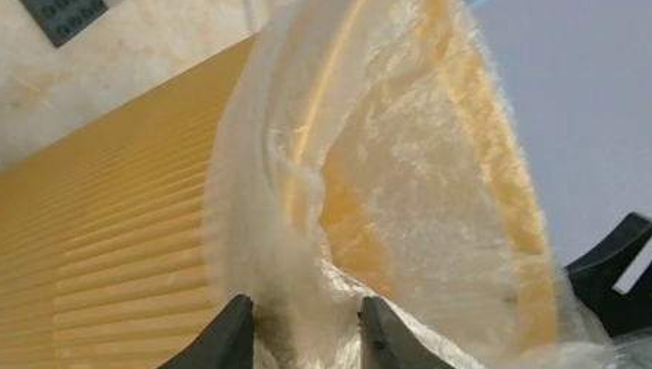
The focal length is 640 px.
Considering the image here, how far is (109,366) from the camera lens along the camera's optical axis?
189mm

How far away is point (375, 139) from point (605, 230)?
619 millimetres

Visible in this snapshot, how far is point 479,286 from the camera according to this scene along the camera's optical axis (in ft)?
1.14

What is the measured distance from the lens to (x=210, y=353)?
0.10m

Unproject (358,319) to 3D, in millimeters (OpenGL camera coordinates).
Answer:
(7, -30, -140)

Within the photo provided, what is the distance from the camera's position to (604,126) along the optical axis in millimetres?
826

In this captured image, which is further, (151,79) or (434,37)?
(151,79)

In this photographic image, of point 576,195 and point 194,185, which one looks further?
point 576,195

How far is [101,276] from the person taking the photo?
0.646 ft

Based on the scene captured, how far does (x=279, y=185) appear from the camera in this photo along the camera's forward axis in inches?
5.93

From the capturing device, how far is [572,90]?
0.84m

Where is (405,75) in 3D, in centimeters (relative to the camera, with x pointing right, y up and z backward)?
(3.6, 5.0, -29.7)

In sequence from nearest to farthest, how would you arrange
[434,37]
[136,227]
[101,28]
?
[136,227] → [434,37] → [101,28]

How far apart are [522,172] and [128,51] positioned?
13.85 inches

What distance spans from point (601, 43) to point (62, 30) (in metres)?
0.65

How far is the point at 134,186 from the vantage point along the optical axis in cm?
20.7

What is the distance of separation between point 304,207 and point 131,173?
90 mm

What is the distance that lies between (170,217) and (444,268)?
0.20 metres

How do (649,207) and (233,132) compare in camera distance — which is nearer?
(233,132)

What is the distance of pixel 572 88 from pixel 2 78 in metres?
0.68

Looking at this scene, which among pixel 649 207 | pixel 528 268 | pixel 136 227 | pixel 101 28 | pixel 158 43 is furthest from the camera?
pixel 649 207

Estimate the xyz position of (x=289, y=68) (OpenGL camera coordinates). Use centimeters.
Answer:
(-1.0, 3.2, -18.1)

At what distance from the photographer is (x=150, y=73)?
562mm
